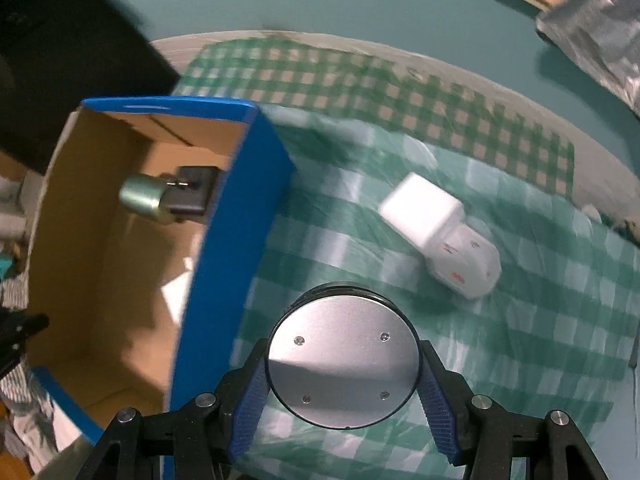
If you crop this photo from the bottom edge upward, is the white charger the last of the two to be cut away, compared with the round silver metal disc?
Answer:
Yes
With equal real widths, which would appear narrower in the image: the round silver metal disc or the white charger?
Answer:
The white charger
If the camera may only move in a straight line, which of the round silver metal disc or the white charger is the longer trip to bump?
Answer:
The white charger
